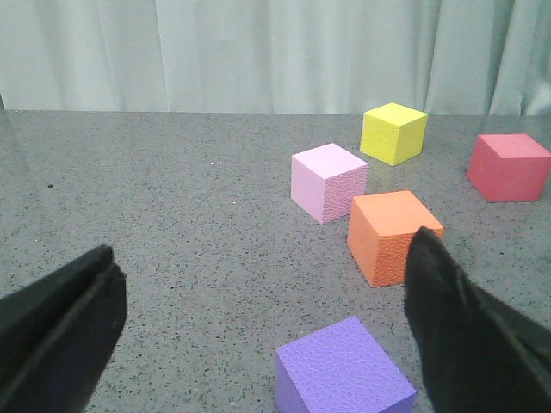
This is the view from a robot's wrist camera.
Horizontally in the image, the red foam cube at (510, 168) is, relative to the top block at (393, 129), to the right.
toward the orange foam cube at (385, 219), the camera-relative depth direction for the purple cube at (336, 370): farther
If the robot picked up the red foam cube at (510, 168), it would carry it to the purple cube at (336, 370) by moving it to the left in the frame.
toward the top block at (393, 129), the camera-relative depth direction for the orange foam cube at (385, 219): farther
